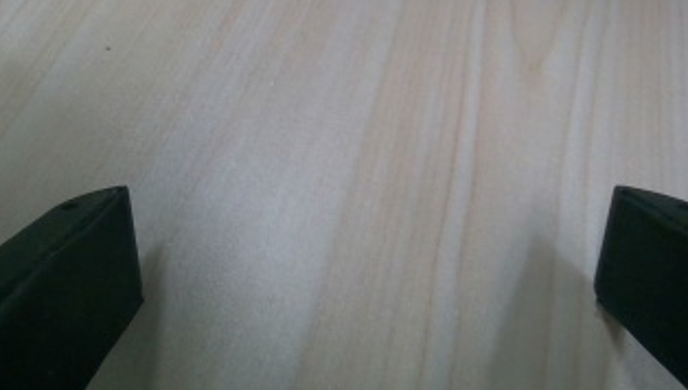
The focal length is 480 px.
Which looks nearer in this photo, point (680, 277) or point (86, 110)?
point (680, 277)

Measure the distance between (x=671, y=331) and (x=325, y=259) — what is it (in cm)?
5.9

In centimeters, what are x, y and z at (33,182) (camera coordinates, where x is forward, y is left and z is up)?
(10.3, 7.0, 0.3)

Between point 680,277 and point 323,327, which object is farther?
point 323,327

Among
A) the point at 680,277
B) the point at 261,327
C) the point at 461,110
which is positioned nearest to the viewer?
the point at 680,277

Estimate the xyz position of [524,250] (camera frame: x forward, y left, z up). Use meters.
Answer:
(0.103, -0.038, -0.012)

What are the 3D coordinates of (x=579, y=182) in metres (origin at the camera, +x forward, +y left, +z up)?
(0.111, -0.053, 0.003)

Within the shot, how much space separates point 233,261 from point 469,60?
7.9 cm

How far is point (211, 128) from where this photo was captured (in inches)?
4.39

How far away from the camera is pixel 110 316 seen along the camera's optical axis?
0.241ft

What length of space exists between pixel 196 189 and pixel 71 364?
0.156ft

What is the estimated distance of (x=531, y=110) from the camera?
0.388 feet

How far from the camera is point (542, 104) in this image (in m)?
0.119

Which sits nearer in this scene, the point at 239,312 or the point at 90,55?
the point at 239,312

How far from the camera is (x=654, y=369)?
3.74 inches

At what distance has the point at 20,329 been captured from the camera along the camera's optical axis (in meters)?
0.055

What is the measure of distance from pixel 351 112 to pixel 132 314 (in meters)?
0.065

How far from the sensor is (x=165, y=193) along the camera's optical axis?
10.4 centimetres

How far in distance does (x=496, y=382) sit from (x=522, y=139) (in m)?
0.055

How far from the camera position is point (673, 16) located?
0.134 m

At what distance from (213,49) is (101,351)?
7.9 cm

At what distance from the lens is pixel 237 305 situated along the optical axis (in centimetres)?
9.5

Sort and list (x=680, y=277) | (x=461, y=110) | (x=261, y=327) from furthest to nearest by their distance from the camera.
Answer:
(x=461, y=110) → (x=261, y=327) → (x=680, y=277)
